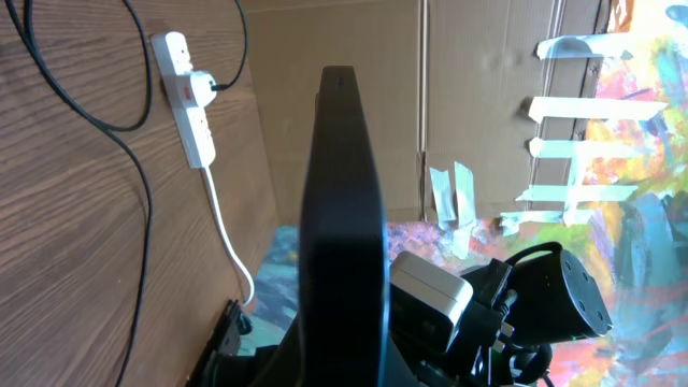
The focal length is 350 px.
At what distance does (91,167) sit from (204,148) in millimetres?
214

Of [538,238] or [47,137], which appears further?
[538,238]

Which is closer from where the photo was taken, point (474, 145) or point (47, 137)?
point (47, 137)

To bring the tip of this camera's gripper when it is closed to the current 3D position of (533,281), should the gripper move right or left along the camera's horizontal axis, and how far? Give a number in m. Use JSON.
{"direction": "right", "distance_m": 0.124}

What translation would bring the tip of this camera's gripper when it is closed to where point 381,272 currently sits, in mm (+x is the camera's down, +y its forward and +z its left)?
(-21, -39, -7)

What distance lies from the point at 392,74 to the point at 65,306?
78.4cm

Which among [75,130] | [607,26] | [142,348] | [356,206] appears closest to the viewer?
[356,206]

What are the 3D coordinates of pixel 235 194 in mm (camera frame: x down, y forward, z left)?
(-1, 758, 236)

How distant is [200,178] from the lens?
61.3cm

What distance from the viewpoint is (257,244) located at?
0.870 m

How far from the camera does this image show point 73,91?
0.359m

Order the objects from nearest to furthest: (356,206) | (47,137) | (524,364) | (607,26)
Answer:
(356,206), (524,364), (47,137), (607,26)

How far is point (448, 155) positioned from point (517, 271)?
75.4cm

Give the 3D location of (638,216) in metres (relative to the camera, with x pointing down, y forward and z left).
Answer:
(0.066, 1.027, -0.871)

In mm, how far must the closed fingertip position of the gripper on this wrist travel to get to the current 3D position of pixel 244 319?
672

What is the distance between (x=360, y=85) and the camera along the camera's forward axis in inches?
35.13

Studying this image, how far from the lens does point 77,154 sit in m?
0.359

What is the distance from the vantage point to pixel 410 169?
0.984m

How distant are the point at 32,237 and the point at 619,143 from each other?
1211mm

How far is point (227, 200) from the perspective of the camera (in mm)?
713

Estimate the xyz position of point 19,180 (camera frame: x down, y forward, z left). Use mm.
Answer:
(-12, 300, 281)

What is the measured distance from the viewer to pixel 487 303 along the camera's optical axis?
0.171 metres

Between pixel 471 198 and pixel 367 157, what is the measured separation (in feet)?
3.301

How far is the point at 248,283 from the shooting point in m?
0.795

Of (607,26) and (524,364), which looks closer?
(524,364)

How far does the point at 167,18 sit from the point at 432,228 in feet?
2.775

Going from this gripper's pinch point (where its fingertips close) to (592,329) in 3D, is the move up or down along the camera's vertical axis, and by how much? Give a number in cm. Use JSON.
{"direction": "down", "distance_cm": 4.8}
